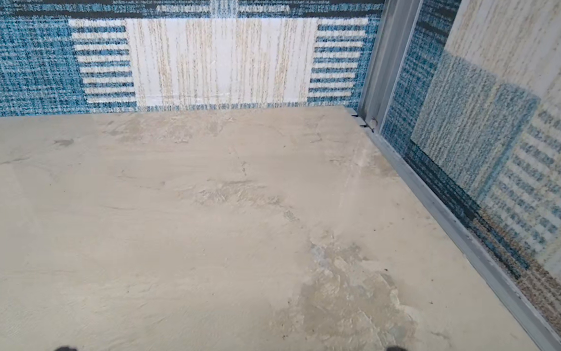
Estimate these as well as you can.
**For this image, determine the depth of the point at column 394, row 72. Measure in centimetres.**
The depth is 48.9 cm.

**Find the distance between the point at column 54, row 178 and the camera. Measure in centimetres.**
Estimated at 30.6 cm.

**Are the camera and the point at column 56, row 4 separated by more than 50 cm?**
no

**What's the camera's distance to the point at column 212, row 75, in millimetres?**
It's about 464 mm away.

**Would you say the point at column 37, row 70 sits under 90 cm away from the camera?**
yes

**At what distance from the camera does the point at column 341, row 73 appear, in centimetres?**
Around 50.7 cm.

